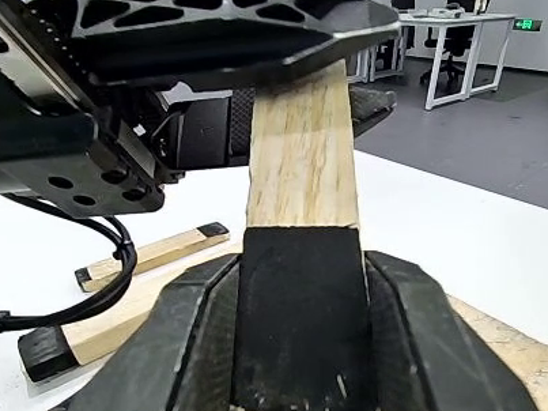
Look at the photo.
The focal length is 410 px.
Estimate the distance from the camera to the spot at pixel <352, 8>.
=> 4.8 inches
how far away is the spot at pixel <45, 72> from the camera in this shot
=> 4.2 inches
Which has more distance from the camera: the spot at pixel <76, 374> or the spot at pixel <76, 105>?
=> The spot at pixel <76, 374>
Where along the depth axis is the spot at pixel <222, 366>, counting from the camera?
=> 2.9 inches
What depth would a depth sensor at the camera report for the spot at pixel <86, 366>?
=> 10.4 inches
Tell me how far into the scene the spot at pixel <169, 324> sits, measured from the camera.
=> 2.6 inches
